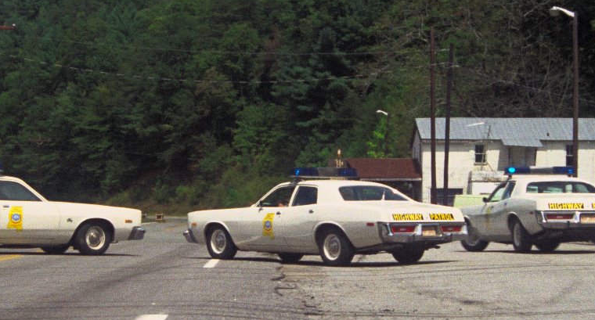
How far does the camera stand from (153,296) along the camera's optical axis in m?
11.0

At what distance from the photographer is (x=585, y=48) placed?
72804 millimetres

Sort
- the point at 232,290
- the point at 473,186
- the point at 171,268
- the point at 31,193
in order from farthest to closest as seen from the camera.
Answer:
the point at 473,186
the point at 31,193
the point at 171,268
the point at 232,290

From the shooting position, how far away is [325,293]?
12.0 m

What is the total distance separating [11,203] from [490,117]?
2151 inches

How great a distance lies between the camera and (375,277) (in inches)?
573

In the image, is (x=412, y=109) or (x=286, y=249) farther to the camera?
(x=412, y=109)

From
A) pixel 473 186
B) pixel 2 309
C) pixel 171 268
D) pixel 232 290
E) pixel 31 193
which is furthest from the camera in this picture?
pixel 473 186

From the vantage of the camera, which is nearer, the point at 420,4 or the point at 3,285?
the point at 3,285

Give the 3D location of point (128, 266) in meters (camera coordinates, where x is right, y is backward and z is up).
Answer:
(-2.58, -16.63, -1.62)

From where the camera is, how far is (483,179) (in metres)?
65.6

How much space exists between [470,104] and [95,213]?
5633 centimetres

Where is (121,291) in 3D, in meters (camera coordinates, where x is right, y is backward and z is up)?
(-1.88, -11.68, -1.40)

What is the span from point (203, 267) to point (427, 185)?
5331cm

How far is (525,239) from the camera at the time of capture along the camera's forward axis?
2144cm

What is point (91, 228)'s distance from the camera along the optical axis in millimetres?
20831

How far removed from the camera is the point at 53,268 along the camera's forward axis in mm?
15505

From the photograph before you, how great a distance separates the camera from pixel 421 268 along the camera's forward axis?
53.2ft

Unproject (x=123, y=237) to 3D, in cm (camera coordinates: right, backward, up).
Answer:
(-338, -2122, -150)

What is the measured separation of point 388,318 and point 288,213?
27.9ft

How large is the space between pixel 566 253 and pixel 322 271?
7295 millimetres

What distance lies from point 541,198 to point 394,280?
791 centimetres

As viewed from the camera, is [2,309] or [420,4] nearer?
[2,309]
